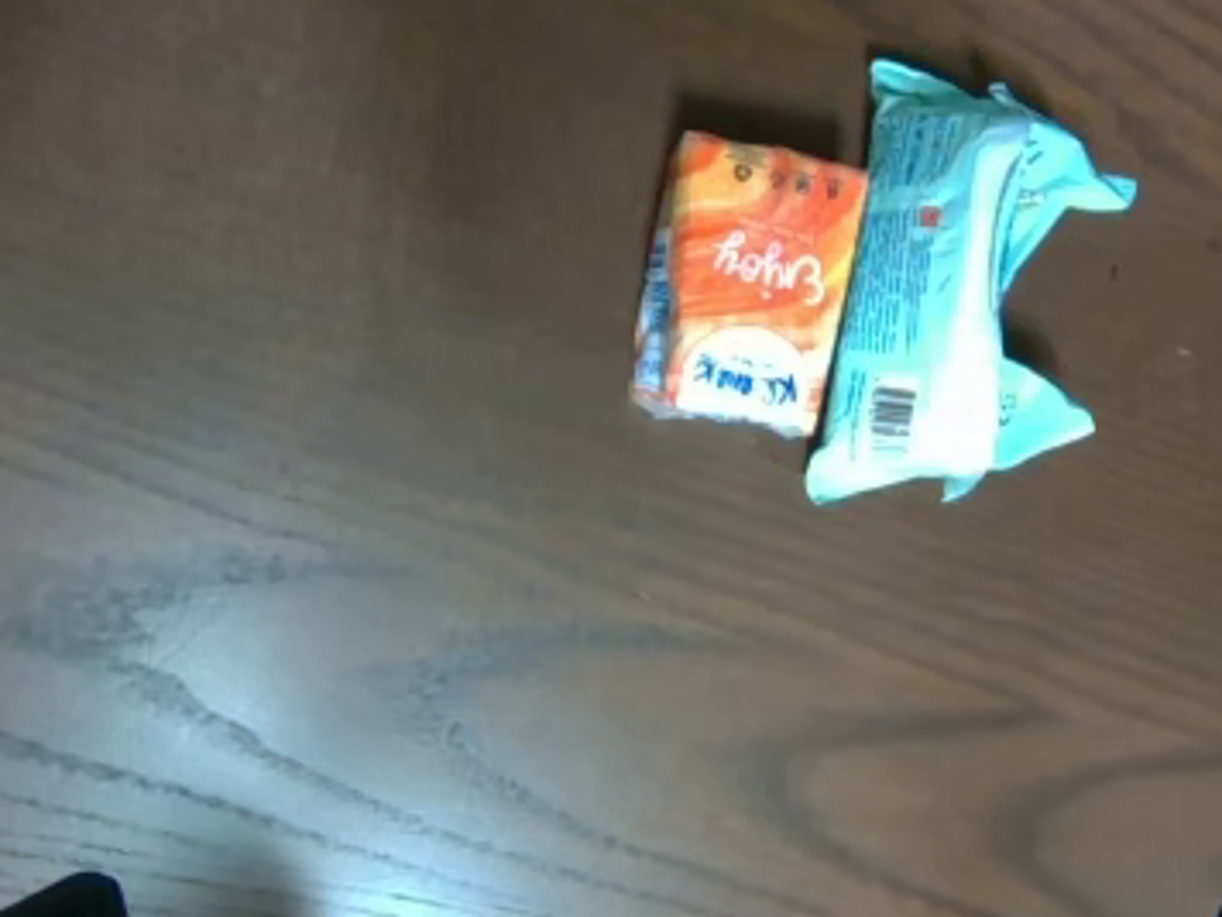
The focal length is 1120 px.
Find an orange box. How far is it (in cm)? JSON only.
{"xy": [760, 228], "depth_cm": 29.7}
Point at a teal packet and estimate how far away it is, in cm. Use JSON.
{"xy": [942, 410], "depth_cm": 31.3}
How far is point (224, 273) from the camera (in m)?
0.301
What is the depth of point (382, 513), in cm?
32.1
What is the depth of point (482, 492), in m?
0.326
